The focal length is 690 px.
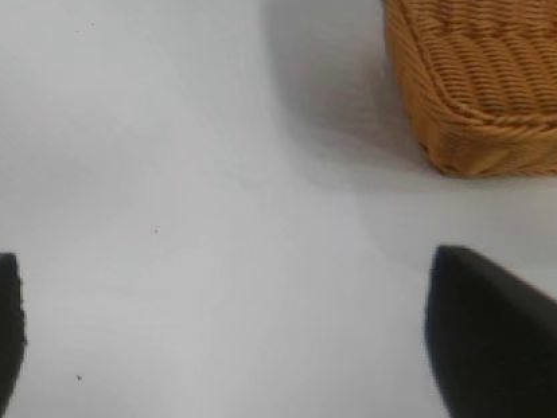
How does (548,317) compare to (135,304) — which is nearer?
(548,317)

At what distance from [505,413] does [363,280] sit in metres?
0.32

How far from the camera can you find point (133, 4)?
1.759 ft

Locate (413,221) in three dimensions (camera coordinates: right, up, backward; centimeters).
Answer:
(8.5, -0.7, -45.1)

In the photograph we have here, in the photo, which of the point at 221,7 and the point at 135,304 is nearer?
the point at 135,304

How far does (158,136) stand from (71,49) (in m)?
0.11

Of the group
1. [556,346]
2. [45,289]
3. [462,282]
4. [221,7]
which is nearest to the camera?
[556,346]

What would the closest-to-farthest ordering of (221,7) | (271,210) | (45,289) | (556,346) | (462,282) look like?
(556,346)
(462,282)
(45,289)
(271,210)
(221,7)

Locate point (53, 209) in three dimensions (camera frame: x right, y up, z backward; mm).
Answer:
(-139, 0, -421)

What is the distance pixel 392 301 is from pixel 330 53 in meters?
0.21

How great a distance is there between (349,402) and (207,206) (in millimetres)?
143

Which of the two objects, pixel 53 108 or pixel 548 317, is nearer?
pixel 548 317

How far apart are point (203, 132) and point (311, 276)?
12.7 cm

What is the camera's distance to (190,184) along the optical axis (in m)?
0.45

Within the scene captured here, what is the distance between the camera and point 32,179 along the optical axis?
1.416 feet

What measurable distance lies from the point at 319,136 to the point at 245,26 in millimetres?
122

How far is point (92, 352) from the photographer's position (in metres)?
0.38

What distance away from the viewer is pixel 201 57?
0.51 m

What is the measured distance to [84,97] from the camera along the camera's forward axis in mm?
475

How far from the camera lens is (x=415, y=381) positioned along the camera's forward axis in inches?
15.41

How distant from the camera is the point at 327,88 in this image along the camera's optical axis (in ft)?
1.67

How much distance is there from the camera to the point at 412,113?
1.480ft

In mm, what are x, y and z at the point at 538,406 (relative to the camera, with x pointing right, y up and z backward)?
(32, -24, -92)
